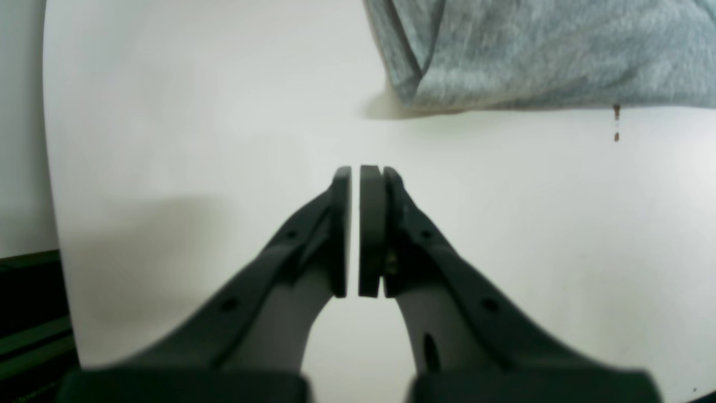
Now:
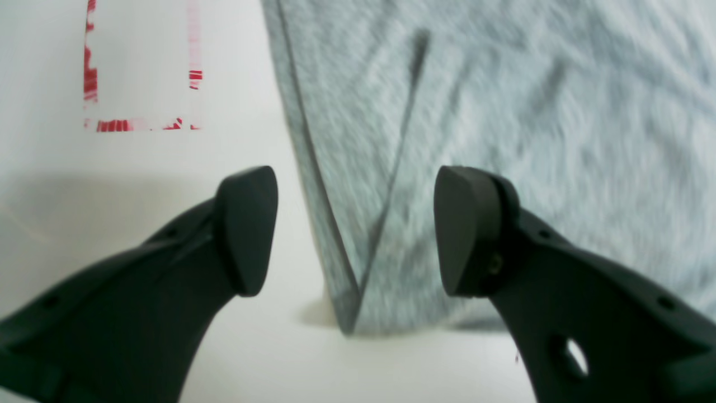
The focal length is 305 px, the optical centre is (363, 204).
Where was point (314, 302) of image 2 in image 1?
[377, 95]
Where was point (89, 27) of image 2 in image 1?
out of view
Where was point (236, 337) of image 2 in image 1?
[306, 136]
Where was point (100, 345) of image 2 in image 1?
on the gripper
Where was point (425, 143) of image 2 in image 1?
out of view
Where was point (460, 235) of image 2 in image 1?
on the gripper
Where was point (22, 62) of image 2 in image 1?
out of view
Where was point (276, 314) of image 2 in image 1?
[340, 111]
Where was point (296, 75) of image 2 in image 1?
out of view
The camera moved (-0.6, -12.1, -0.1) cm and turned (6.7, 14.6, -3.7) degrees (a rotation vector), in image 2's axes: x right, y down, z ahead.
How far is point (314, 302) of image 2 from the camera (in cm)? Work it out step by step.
In image 1: (377, 95)
Lens distortion: small
With the camera's turn undone = (377, 95) rotated by (-6.7, -14.6, 3.7) degrees = (305, 131)
Shift in y = 131 - 302 = -171 px
Pixels from centre = 131 - 204 = -73 px
Depth = (focal length * move down - pixels from centre * move ahead) / shift = (305 * (-12.1) - (-73) * (-0.1)) / (-171) = (-3690.5 - 7.3) / (-171) = -3697.8 / (-171) = 21.6 cm
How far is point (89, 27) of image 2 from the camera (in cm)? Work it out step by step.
In image 1: out of view, so can't triangulate
Estimated depth ≈ 22.4 cm
